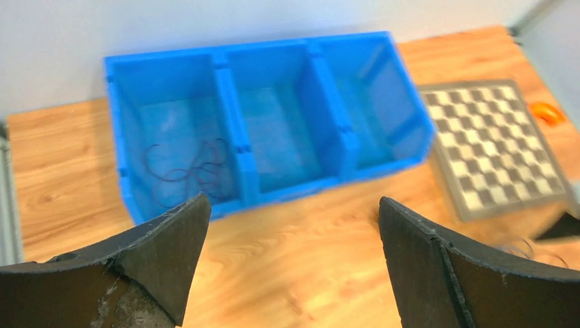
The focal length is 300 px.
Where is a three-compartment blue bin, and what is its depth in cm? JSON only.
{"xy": [256, 123], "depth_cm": 52.9}
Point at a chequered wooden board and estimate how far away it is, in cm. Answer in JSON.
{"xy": [500, 167], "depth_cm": 58.2}
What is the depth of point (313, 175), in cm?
51.7
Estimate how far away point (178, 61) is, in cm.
42.8
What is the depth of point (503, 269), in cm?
6.5
